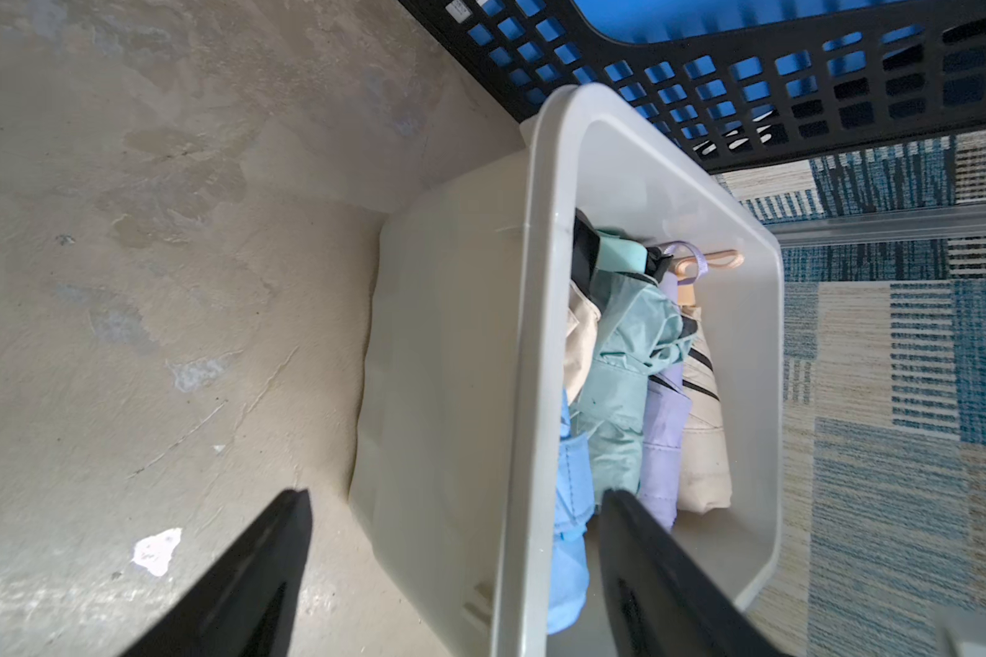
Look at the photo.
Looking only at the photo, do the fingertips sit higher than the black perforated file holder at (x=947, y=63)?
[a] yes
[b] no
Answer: b
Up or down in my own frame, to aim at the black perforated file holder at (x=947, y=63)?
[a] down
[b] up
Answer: b
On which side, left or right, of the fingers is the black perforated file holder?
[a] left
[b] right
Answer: b
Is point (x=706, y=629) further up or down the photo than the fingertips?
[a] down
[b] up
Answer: a
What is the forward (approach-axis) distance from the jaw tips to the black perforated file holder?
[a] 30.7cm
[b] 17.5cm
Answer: b
